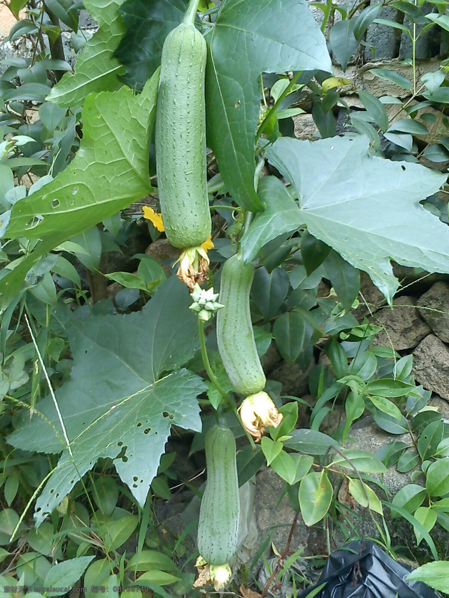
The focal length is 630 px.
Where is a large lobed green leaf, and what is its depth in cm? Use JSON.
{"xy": [119, 395], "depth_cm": 68.3}
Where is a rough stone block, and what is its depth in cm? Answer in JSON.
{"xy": [400, 325], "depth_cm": 98.7}
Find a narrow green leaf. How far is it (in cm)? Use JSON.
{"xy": [315, 496], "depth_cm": 65.4}
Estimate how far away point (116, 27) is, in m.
0.597
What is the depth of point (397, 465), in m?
0.824
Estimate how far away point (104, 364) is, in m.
0.712
